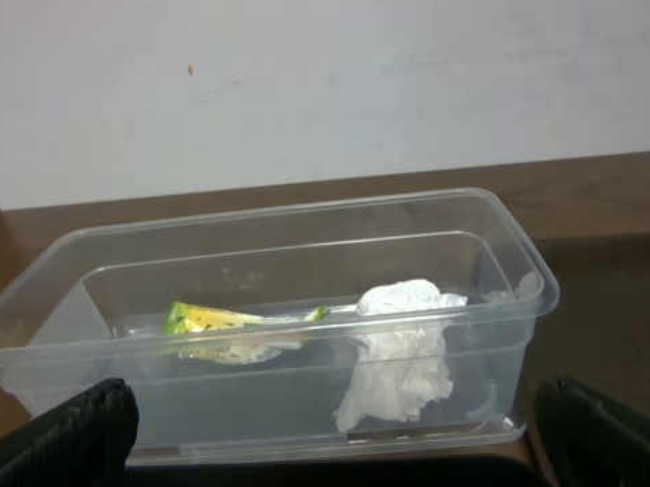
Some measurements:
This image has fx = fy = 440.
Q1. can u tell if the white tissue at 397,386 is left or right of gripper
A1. Right

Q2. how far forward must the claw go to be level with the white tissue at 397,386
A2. About 11 centimeters

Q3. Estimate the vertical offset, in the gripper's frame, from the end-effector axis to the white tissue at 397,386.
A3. Down by 11 centimeters

